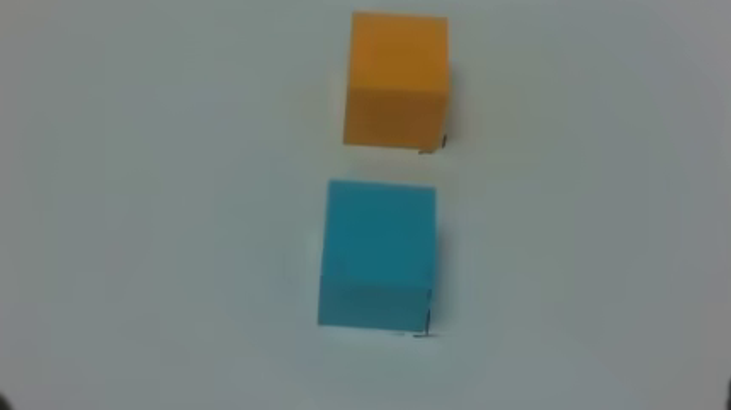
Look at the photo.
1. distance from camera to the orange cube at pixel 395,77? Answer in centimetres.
41.1 centimetres or so.
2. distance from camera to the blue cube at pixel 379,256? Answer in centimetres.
36.6 centimetres or so.
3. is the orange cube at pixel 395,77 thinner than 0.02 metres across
No
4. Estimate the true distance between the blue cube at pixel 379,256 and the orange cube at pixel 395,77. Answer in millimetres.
They're about 81 millimetres apart.
